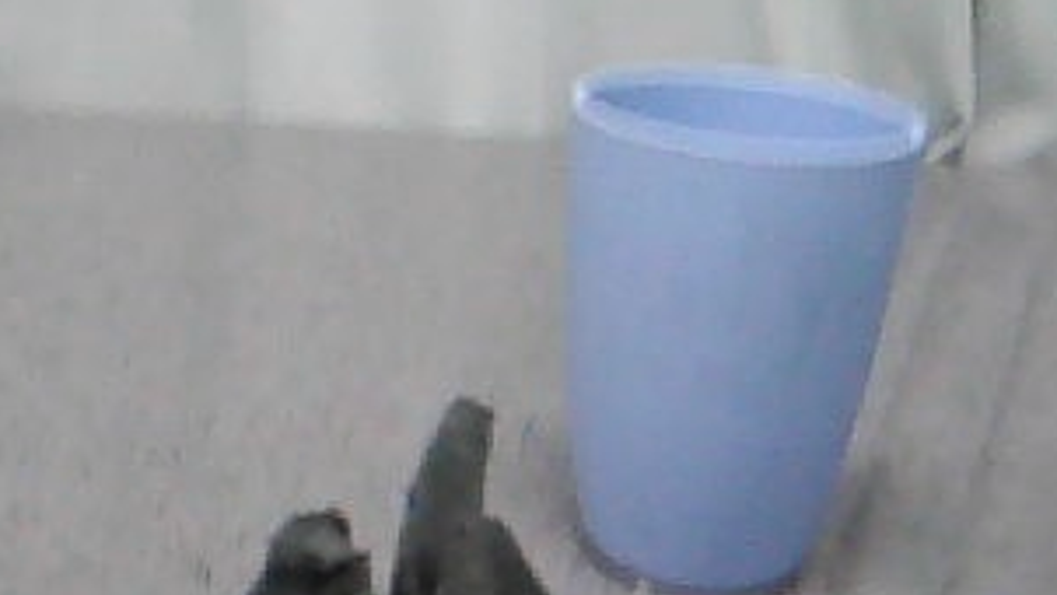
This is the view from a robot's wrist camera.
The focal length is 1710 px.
Based on the photo, the length of the blue cup is estimated at 12.6 cm.
The span of the blue cup from edge to edge is 6.8 cm.
